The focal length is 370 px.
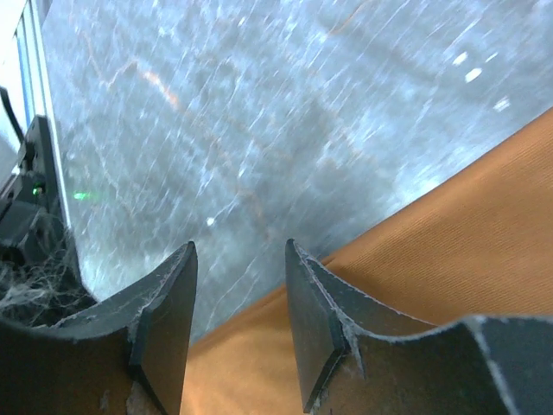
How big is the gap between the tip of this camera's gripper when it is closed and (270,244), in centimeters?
2.4

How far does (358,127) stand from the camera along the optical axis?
147 mm

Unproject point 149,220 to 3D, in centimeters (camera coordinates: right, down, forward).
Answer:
(-8.2, 0.9, 23.6)

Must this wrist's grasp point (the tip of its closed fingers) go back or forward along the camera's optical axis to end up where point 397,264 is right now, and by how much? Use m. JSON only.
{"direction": "back", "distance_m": 0.018}

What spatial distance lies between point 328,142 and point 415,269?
0.197ft

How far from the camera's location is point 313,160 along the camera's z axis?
0.159 metres

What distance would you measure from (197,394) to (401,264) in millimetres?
127

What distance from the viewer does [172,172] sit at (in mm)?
224

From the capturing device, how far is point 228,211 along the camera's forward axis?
0.620ft

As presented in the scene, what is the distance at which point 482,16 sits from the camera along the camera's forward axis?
12.3 cm

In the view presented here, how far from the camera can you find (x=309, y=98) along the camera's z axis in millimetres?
163

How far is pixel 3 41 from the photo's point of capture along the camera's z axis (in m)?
0.505

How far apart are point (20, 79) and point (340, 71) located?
19.12 inches

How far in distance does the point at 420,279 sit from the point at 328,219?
4.2cm

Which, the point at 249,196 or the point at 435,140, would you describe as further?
the point at 249,196

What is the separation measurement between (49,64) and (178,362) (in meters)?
0.422

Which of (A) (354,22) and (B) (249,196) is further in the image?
(B) (249,196)

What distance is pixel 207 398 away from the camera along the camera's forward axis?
0.601ft

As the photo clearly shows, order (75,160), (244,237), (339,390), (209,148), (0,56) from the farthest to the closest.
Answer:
1. (0,56)
2. (75,160)
3. (209,148)
4. (244,237)
5. (339,390)

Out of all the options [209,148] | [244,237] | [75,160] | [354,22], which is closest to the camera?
[354,22]

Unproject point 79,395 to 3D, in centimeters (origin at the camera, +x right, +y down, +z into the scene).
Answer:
(-2.7, 2.6, 4.8)

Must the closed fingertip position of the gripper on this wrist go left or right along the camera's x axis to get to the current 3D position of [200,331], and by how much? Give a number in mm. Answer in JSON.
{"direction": "left", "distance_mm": 26}

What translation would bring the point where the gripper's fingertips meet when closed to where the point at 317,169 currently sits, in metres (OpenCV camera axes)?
(0.031, -0.033, 0.009)

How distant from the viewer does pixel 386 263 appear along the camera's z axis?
0.437 feet

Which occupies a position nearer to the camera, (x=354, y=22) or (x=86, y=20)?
(x=354, y=22)

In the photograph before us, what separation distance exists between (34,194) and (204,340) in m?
0.250

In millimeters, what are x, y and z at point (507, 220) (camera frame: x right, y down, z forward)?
(65, 4, 111)
